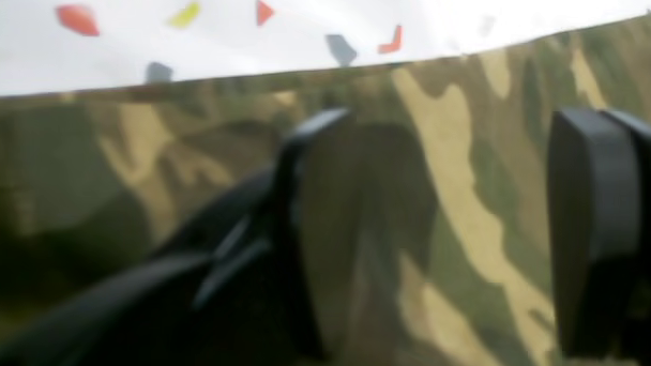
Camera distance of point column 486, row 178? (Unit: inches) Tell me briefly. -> Roughly 6.4 in.
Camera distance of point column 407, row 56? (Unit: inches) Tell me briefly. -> Roughly 7.0 in.
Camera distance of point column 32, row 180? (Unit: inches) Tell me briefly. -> Roughly 5.0 in.
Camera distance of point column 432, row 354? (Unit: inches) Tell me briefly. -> Roughly 5.6 in.
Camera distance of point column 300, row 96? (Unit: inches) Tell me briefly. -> Roughly 6.2 in.
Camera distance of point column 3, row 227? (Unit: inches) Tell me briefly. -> Roughly 5.0 in.
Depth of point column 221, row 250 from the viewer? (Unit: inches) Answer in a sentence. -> That's 3.4 in.
